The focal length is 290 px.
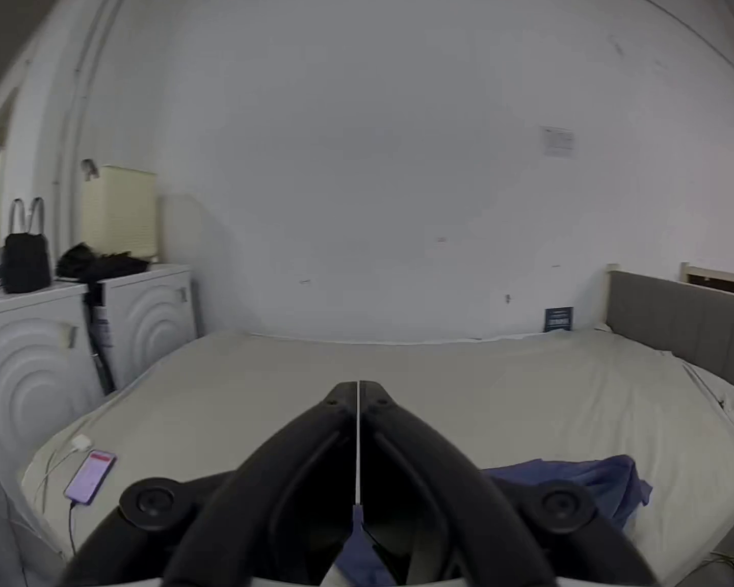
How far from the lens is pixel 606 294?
3.911ft

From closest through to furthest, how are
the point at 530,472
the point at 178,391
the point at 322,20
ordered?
1. the point at 530,472
2. the point at 178,391
3. the point at 322,20

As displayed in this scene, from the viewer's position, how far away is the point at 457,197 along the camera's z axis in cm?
124.4

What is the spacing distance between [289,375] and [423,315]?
2.279 feet

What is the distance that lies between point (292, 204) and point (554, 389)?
1319mm

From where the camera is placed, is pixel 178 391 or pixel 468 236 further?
pixel 468 236

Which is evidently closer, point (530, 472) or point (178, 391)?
point (530, 472)

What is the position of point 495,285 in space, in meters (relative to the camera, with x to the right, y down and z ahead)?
(0.617, -0.029, 1.304)

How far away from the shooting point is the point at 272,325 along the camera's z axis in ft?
4.710

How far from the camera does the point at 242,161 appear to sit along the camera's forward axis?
1290mm

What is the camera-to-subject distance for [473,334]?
4.438 feet

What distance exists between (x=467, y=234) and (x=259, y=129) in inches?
45.94

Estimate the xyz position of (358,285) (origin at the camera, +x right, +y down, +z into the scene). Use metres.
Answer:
(-0.042, -0.037, 1.359)

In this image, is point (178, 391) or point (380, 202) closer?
point (178, 391)

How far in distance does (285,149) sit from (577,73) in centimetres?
172.7

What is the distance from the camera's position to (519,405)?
0.721 meters

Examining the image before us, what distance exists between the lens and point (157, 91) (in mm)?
1235

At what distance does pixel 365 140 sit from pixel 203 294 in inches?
46.64

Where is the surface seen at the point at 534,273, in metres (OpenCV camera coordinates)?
(0.829, -0.078, 1.276)

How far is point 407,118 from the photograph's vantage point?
3.897 feet

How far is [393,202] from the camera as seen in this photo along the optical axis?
1.274 m

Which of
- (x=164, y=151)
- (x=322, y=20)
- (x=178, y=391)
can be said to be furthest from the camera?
(x=164, y=151)

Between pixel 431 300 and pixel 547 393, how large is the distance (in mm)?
700
